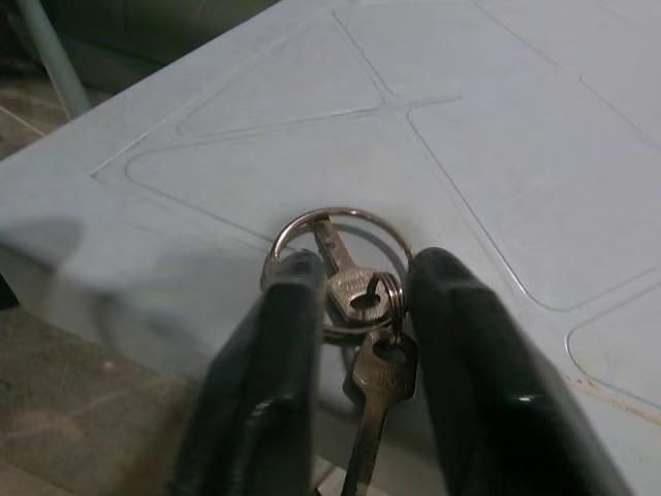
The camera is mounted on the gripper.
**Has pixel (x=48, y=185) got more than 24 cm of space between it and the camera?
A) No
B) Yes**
A)

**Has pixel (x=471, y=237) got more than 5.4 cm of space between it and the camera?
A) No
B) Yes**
B)

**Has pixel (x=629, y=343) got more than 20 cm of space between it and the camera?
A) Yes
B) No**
B)

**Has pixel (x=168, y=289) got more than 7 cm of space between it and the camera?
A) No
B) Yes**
B)

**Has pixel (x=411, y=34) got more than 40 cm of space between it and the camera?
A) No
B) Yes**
A)

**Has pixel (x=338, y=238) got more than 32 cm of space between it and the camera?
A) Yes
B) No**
B)

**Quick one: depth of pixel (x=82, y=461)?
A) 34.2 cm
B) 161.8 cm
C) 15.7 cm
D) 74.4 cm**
D)

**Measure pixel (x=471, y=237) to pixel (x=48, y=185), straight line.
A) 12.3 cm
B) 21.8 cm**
A)

